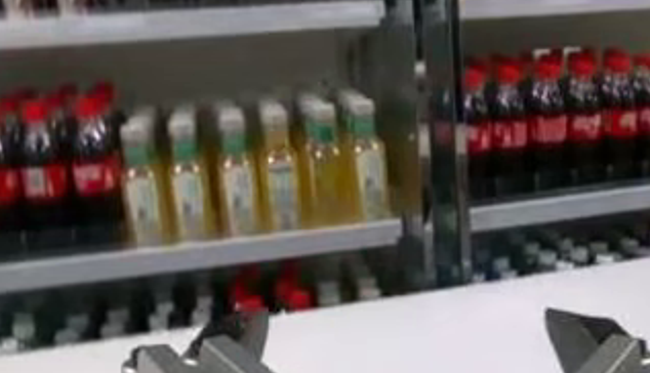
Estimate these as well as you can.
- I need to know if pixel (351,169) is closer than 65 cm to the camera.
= Nope
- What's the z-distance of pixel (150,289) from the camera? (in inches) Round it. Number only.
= 51
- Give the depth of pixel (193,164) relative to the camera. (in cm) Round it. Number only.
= 106
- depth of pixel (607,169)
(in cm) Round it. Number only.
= 119
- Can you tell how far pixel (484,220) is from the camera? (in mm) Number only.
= 1115
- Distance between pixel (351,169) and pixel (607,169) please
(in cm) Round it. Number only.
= 48
